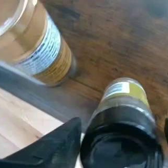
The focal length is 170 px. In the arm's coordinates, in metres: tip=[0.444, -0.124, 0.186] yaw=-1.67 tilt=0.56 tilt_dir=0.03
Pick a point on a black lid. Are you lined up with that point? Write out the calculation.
Black lid: pixel (121, 152)
Where the gripper would land: (124, 124)
Offset right in the picture ≈ -0.001 m
Offset up in the picture ≈ -0.015 m
Picture right, in the arm's axes = (cos(yaw), sin(yaw)) = (cos(-1.67), sin(-1.67)) = (-0.099, -0.995)
Picture up, in the arm's axes = (-sin(yaw), cos(yaw)) = (0.995, -0.099)
Move = offset right · picture right + offset up · picture up = -0.001 · (-0.099, -0.995) + (-0.015) · (0.995, -0.099) = (-0.015, 0.002) m
Target = tip + move = (0.444, -0.124) + (-0.015, 0.002) = (0.429, -0.122) m
Length of the move = √((-0.015)² + 0.002²) = 0.015 m
Lined up (within 0.02 m)? 0.015 < 0.02, so yes
